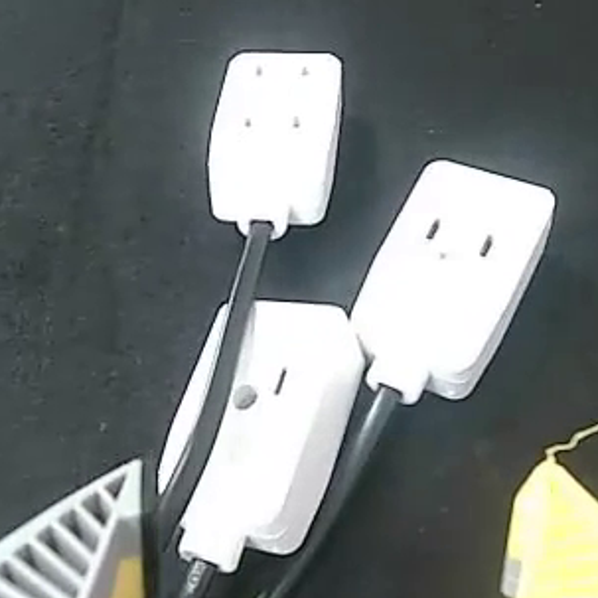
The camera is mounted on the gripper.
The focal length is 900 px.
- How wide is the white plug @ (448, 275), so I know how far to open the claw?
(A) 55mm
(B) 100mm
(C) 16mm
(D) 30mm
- D
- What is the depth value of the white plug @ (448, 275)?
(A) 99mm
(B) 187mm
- B
